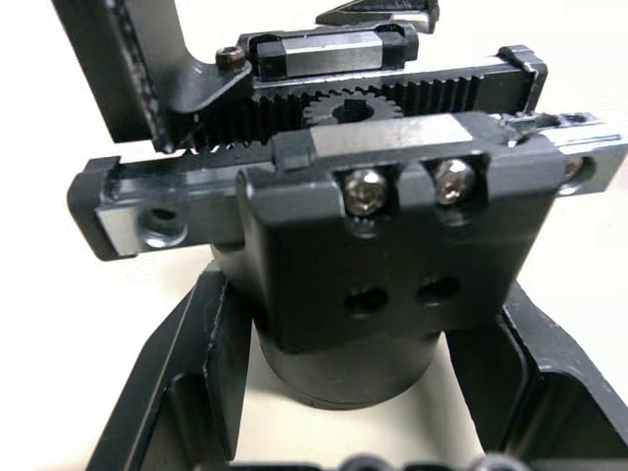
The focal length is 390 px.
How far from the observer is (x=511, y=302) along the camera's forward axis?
0.068 meters

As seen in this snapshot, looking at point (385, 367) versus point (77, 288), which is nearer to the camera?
point (385, 367)

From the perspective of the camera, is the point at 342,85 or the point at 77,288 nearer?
the point at 342,85

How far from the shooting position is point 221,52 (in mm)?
61

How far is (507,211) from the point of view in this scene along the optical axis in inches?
2.02

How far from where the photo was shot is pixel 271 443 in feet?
0.274

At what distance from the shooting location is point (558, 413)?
58 millimetres

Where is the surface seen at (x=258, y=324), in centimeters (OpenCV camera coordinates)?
(-1.0, 1.7, 7.1)

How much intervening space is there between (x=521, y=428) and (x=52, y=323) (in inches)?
4.46

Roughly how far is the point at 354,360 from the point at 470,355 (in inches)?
0.89

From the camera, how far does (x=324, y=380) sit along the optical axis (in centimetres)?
7.5

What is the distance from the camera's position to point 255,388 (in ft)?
0.298

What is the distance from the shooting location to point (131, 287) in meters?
0.111

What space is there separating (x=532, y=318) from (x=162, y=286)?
9.2 centimetres

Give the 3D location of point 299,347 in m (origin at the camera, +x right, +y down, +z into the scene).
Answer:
(-0.002, 0.018, 0.062)

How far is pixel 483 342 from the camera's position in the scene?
7.0cm

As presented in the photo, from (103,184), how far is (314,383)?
0.170ft

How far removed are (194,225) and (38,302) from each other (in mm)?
83

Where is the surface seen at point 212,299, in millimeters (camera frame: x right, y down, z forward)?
(-18, 12, 68)

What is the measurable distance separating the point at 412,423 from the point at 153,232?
68 mm
